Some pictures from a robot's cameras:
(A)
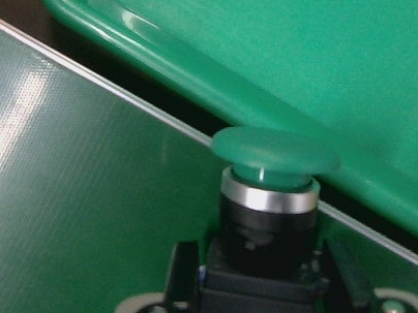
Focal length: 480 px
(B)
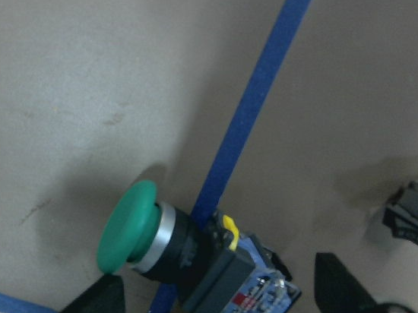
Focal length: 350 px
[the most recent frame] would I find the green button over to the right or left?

left

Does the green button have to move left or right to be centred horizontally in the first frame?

left

